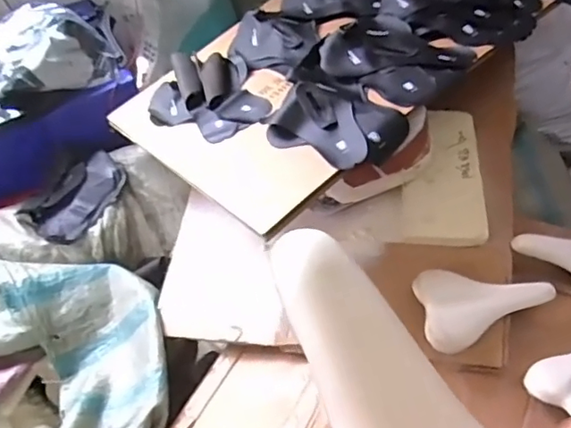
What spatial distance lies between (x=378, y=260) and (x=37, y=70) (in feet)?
3.08

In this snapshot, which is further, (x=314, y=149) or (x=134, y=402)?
(x=134, y=402)

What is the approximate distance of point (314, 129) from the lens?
1050mm

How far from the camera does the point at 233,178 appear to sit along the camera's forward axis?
1073 mm

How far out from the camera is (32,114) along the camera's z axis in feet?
4.81

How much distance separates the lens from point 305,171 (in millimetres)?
989

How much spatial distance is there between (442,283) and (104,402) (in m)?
0.71

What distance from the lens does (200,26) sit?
1.95 metres

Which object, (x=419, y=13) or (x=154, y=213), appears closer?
(x=419, y=13)

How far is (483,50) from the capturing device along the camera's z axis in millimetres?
1097

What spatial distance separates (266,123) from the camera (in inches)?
44.36

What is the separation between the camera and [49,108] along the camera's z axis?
145.5 centimetres

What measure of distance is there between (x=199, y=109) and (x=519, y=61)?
36.26 inches

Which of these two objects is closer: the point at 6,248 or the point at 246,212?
the point at 246,212

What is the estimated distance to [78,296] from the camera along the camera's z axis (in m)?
1.33

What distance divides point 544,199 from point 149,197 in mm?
980

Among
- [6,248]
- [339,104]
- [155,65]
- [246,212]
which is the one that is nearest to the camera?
[246,212]

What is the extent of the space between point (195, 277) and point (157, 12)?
3.189ft

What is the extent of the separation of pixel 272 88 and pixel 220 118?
0.440 ft

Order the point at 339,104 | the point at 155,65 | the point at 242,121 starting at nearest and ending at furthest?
1. the point at 339,104
2. the point at 242,121
3. the point at 155,65

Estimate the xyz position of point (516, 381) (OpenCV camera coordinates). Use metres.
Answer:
(0.404, 0.294, 0.941)

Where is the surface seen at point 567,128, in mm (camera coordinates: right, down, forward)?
(883, -269, 1686)

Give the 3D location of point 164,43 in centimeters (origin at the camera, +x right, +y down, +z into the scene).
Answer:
(-38.8, -55.6, 189.5)
